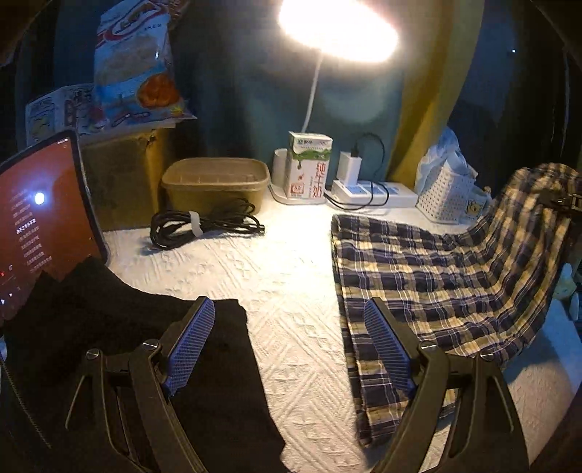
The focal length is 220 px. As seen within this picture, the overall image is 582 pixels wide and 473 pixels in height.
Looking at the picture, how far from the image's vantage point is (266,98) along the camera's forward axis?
31.2cm

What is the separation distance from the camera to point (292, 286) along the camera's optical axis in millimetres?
235

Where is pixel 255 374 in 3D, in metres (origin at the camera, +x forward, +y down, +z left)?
(0.148, 0.100, 0.026)

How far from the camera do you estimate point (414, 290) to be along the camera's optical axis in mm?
236

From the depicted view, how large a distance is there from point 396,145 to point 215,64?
37.1 centimetres

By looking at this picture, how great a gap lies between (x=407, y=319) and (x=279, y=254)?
167mm

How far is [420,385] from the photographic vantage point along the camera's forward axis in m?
0.051

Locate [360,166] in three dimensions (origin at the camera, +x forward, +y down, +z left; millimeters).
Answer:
(412, -150, -141)

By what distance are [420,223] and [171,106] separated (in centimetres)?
48.4

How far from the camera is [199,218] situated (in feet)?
0.874

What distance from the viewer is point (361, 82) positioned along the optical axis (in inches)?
10.86

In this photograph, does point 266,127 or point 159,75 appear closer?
point 159,75

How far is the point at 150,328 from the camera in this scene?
0.487ft

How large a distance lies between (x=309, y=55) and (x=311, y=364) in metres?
0.389

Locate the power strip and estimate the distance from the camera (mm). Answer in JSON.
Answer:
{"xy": [378, 191], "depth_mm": 405}

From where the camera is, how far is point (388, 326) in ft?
0.274

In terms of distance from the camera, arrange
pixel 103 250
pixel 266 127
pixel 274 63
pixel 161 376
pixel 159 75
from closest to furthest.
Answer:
pixel 161 376 < pixel 103 250 < pixel 159 75 < pixel 274 63 < pixel 266 127
